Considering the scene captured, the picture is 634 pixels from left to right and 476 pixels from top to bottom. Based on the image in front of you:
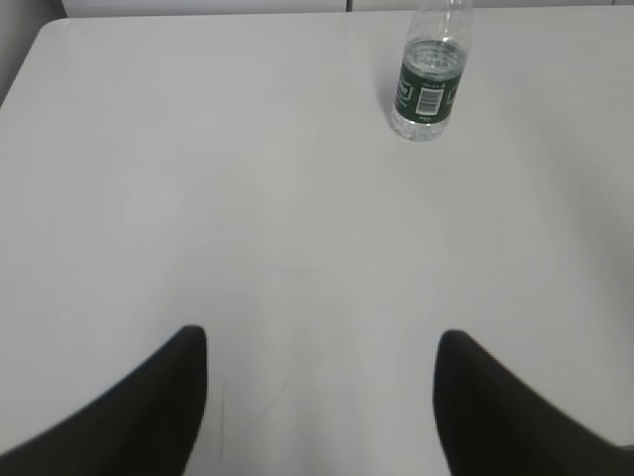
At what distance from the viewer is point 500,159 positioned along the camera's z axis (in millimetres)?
493

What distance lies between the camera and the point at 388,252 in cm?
41.6

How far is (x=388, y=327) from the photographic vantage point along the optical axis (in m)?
0.371

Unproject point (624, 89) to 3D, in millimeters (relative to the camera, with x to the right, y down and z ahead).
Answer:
(357, -153, 570)

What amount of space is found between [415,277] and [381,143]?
0.167m

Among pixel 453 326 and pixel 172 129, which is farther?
pixel 172 129

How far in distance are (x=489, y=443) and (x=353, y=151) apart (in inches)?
16.76

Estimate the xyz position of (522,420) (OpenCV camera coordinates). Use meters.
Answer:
(0.034, 0.033, 0.081)

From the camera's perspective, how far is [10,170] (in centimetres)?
47.5

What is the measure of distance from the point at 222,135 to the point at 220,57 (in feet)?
0.491

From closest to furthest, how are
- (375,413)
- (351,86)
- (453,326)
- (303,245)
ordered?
(375,413) < (453,326) < (303,245) < (351,86)

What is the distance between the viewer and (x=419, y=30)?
1.448 feet

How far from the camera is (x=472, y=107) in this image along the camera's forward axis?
54.8 centimetres

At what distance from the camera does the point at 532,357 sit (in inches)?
14.03

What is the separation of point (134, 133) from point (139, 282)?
19.0cm

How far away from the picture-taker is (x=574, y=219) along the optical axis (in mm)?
441

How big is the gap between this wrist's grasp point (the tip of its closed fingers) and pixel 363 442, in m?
0.229

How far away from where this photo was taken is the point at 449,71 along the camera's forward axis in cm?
44.7

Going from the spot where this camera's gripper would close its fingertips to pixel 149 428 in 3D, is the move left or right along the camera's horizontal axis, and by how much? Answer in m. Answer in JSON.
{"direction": "left", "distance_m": 0.030}

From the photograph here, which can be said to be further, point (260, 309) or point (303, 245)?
point (303, 245)

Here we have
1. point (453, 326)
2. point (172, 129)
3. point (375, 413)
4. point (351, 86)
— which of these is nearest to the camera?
point (375, 413)

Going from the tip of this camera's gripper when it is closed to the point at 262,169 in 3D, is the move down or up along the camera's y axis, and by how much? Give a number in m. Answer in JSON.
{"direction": "up", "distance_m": 0.084}

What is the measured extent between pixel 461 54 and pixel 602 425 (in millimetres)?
317

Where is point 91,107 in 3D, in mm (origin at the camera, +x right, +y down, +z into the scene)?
(-248, -125, 540)

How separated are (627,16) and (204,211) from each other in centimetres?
64.7

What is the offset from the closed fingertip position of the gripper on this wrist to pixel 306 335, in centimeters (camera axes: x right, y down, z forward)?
(-1.0, 5.4, 24.5)
